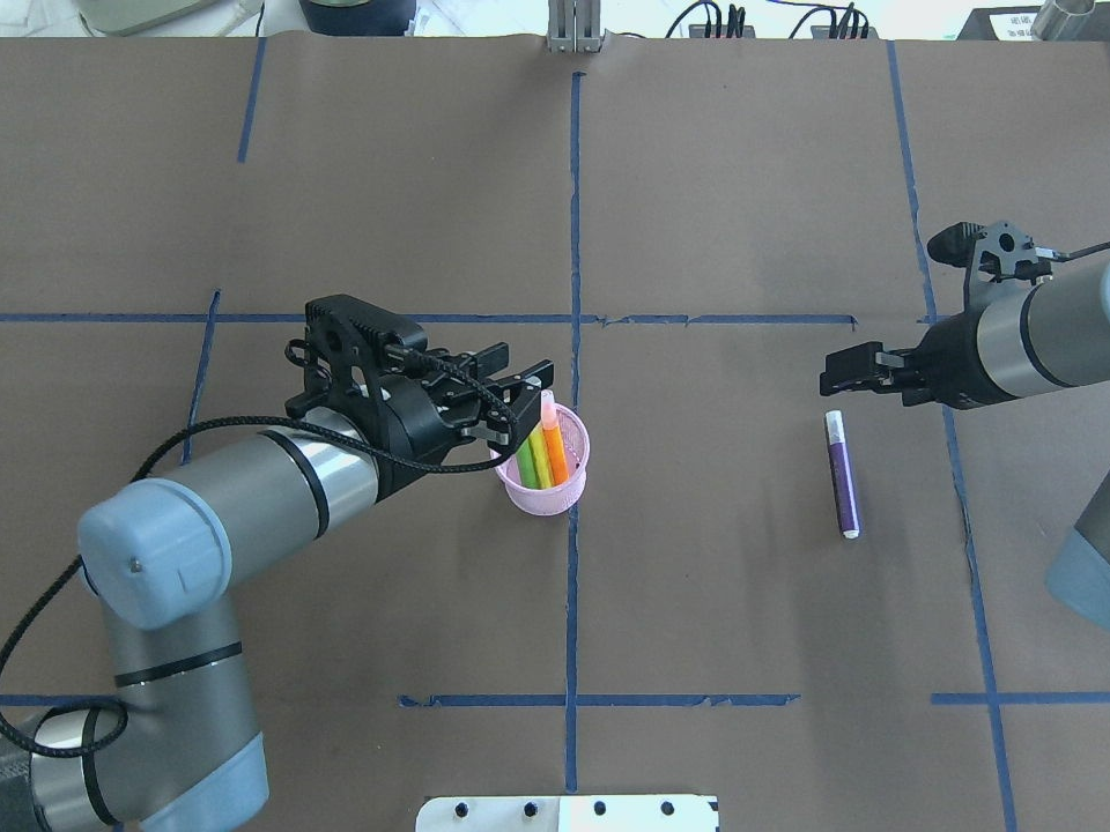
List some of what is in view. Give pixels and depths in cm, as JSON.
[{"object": "purple highlighter pen", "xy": [840, 461], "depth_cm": 83.3}, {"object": "aluminium frame post", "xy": [572, 26], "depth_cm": 99.5}, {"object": "small metal cup", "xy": [1056, 20], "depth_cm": 107.6}, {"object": "dark blue pot with lid", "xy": [325, 16], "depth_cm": 110.9}, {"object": "white mounting plate", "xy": [438, 812], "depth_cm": 71.0}]
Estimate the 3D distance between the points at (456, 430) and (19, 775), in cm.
32.2
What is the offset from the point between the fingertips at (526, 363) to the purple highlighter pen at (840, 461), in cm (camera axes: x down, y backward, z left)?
9.0, -17.3, -30.8
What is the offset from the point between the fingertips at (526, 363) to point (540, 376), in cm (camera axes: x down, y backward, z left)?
1.2, 3.1, -1.3
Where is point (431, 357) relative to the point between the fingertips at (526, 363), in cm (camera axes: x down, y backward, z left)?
-0.3, 2.6, 7.2
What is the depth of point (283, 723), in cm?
74.4
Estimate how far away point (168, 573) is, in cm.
41.1
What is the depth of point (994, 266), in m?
0.60
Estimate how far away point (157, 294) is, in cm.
90.2
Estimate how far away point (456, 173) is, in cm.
96.9
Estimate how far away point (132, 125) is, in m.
0.98
